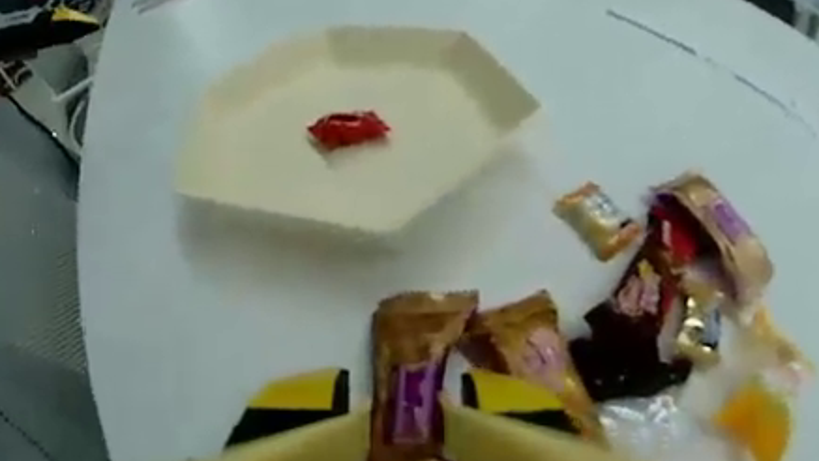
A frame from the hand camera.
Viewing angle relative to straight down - 39°
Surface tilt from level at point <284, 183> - 0°
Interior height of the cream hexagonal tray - 26 mm
